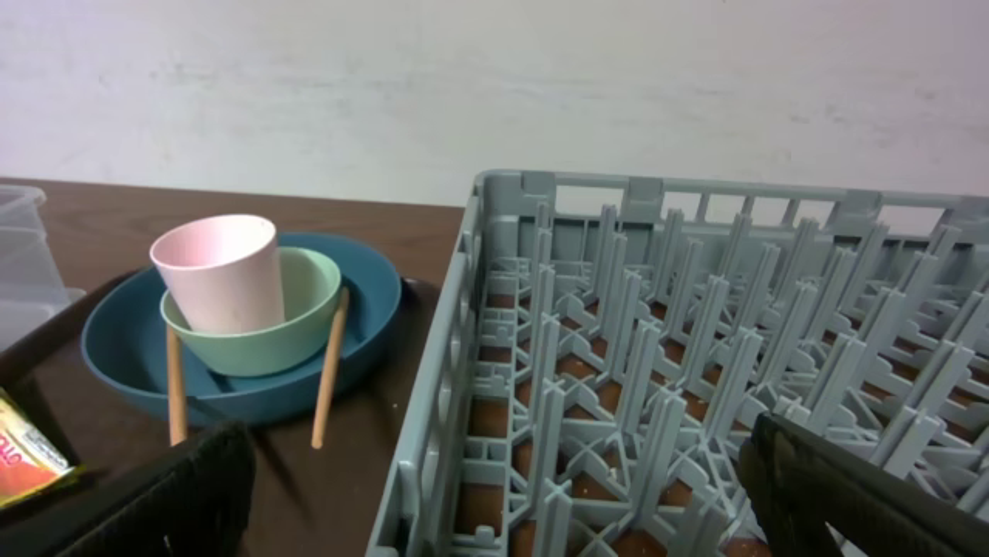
Operator: How far does the pink cup sit to either side of the jaws?
Robot: left: 16.7 centimeters
Operator: in the cam frame, jaws up or down toward the snack wrapper
Robot: down
Operator: Sideways adjustment for the snack wrapper?
Robot: left: 24.9 centimeters
